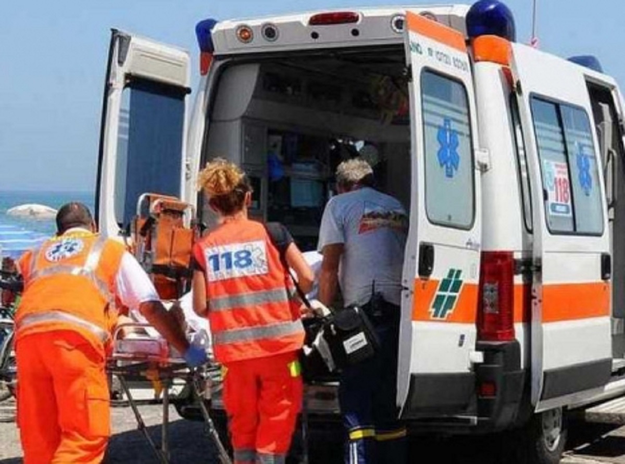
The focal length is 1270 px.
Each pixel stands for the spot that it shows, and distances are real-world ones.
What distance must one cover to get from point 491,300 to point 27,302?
2.24 m

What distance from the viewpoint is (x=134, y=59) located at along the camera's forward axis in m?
6.99

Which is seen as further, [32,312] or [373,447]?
[373,447]

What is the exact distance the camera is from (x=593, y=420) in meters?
7.57

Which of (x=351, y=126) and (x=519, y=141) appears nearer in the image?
(x=519, y=141)

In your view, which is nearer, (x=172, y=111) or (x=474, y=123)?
(x=474, y=123)

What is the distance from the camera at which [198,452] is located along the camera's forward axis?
27.5 ft

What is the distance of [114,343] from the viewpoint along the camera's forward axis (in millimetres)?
5789

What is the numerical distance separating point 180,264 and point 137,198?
0.54 m

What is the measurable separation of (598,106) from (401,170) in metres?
1.78

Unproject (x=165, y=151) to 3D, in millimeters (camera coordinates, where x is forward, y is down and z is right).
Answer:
(7309, -462, -848)

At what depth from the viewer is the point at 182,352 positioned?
563 centimetres

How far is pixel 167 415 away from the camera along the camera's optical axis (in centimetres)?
609

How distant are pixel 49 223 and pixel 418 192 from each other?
20.4 meters

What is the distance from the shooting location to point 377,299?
6207 mm

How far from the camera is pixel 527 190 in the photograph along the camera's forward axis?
632 cm

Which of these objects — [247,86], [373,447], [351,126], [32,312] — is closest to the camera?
[32,312]

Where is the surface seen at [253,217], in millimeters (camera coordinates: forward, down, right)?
(8078, -93, -373)

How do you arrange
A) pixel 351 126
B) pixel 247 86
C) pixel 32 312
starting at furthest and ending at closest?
pixel 351 126, pixel 247 86, pixel 32 312

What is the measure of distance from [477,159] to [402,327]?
0.94 meters

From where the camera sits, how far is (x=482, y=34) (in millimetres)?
6195

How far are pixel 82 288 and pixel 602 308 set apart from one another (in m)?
3.17

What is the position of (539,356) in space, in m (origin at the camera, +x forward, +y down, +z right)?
(6.34, 0.63, 1.13)
